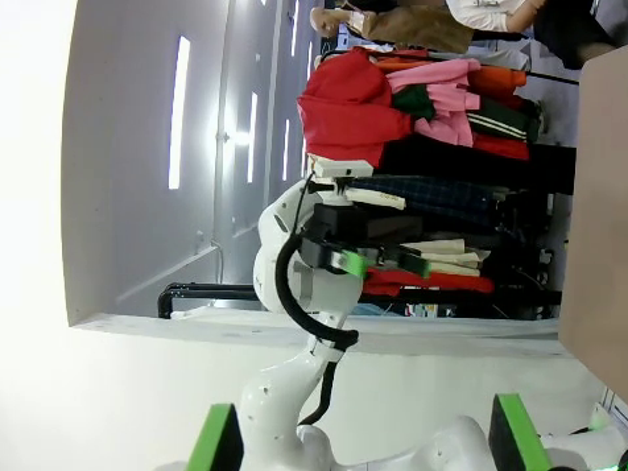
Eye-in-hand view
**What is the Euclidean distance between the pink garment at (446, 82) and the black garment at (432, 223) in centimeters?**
57 cm

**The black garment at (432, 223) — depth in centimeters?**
192 cm

